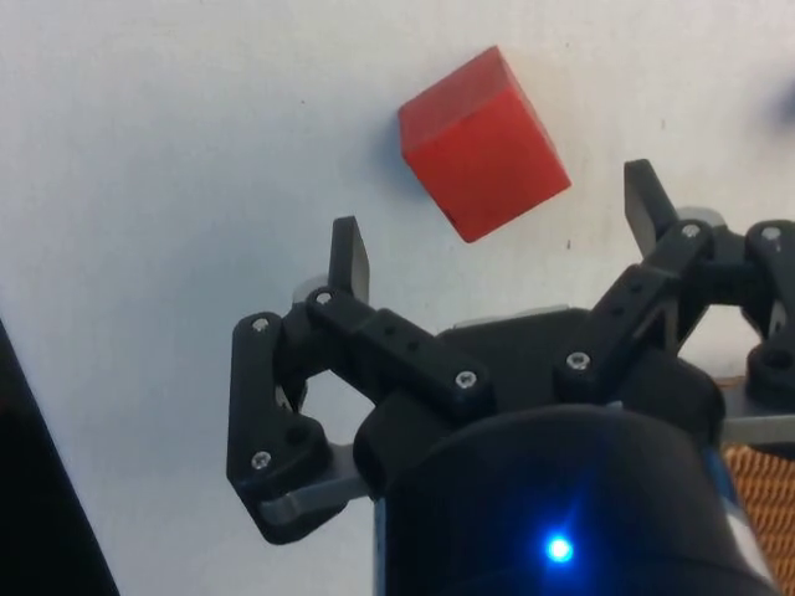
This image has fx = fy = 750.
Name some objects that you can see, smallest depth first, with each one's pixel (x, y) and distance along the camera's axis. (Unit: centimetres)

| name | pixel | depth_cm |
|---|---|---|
| red cube | [475, 140] | 28.1 |
| brown wicker basket | [765, 484] | 44.7 |

